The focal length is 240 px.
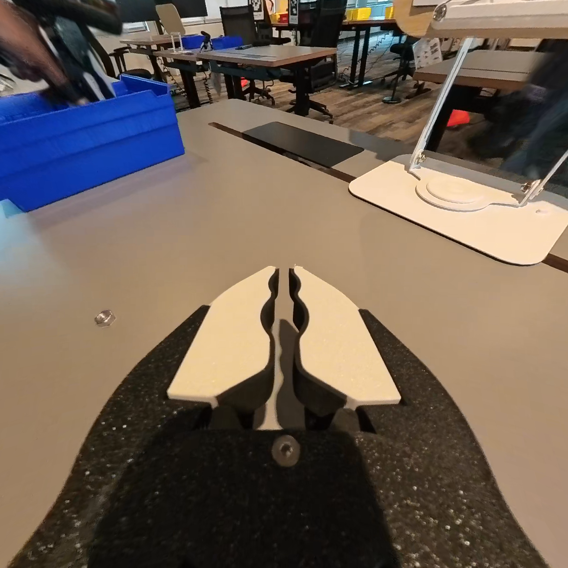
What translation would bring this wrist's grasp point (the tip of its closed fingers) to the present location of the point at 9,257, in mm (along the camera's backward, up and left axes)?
(-141, 21, 327)

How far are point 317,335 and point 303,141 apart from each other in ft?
1.592

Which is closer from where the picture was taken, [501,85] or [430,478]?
[430,478]

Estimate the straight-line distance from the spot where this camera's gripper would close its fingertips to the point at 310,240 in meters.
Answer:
0.137

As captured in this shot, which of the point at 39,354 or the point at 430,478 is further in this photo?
the point at 39,354

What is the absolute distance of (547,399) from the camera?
0.154 meters

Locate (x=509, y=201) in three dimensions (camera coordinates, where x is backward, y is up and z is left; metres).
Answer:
(-0.283, 0.098, -0.269)

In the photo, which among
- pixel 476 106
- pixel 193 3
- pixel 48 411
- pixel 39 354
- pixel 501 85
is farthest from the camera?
pixel 193 3

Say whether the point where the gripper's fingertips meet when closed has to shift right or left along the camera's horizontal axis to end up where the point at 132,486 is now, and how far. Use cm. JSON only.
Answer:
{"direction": "left", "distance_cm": 2.7}

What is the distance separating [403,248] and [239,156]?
1.113 feet

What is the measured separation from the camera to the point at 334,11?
217.0cm

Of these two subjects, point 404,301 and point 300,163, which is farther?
point 300,163

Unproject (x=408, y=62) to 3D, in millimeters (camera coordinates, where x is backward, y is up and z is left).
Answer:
(-3520, 3275, -1842)

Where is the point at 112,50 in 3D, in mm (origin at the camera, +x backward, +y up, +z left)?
(-4333, 4252, 3123)

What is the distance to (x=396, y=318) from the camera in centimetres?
19.9

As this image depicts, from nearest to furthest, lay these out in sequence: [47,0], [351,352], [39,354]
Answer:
1. [351,352]
2. [39,354]
3. [47,0]

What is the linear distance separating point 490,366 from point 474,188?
0.244m

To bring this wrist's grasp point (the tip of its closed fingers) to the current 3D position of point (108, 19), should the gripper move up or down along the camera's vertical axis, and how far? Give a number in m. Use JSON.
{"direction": "up", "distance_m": 0.357}

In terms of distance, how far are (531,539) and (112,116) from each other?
0.576 meters

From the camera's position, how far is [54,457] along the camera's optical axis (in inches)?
5.88

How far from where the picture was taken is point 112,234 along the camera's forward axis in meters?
0.302

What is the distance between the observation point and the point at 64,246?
29.0cm

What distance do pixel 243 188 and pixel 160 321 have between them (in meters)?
0.233

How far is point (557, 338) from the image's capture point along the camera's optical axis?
18.0cm

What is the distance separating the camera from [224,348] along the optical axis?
0.075 metres

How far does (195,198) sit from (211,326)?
1.038ft

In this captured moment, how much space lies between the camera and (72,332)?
0.209m
